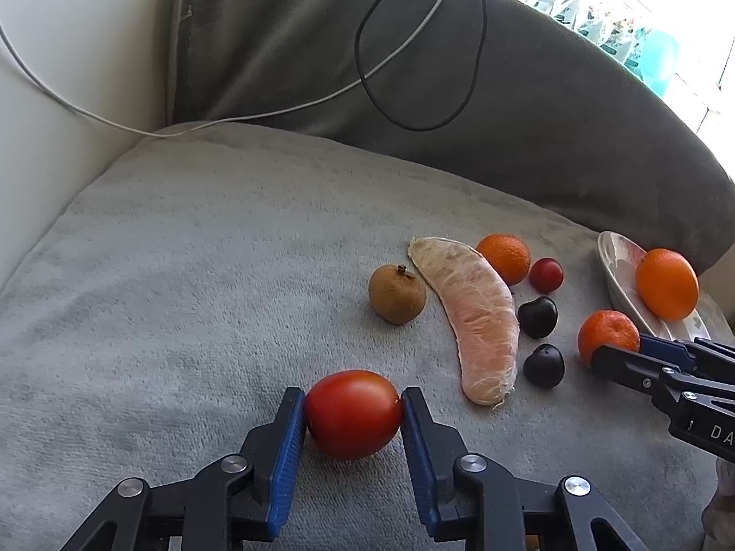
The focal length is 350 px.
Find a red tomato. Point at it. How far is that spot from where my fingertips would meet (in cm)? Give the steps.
Where the fingertips would meet: at (353, 399), depth ≈ 13.1 cm
Red tomato: at (354, 415), depth ≈ 10.8 cm
Ahead = object depth - fingertip depth = 10.8 - 13.1 = -2.3 cm
Right of the fingertips ≈ 0.0 cm
Down from the fingertips ≈ -0.1 cm
Straight-line distance = √(ahead² + right² + down²) = √((-2.3)² + 0.0² + (-0.1)²) = 2.3 cm
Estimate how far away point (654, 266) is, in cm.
23.6
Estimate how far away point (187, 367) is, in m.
0.130
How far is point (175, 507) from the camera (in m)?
0.065
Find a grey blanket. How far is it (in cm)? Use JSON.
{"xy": [131, 327], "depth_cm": 13.5}
